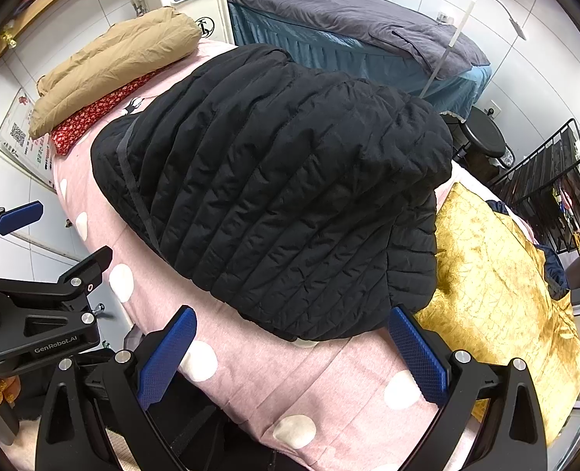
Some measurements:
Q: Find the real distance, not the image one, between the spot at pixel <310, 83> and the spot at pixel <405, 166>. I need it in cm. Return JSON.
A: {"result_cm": 8.3}
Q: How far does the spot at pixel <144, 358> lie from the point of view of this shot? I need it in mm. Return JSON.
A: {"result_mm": 64}
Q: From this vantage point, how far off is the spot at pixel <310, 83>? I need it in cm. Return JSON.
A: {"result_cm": 13.3}
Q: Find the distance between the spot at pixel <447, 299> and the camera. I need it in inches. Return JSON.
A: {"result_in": 9.8}
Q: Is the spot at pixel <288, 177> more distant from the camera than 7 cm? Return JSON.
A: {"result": true}
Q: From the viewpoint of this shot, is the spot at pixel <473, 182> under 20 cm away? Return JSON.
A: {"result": false}
